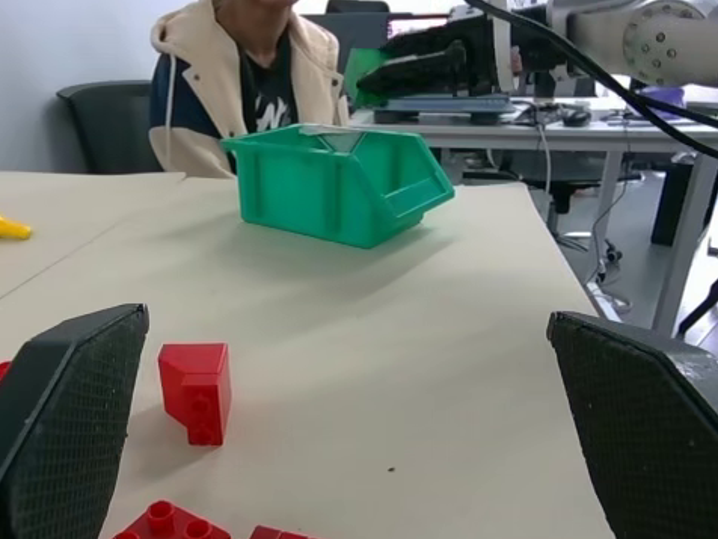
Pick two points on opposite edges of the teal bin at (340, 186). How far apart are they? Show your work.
Physical size ≈ 19.8 cm
Endpoints: (239, 178), (452, 196)
Size in the image = √((452 − 239)² + (196 − 178)²) = 214 px
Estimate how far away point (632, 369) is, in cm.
7.8
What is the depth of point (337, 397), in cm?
30.5
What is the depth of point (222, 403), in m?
0.275
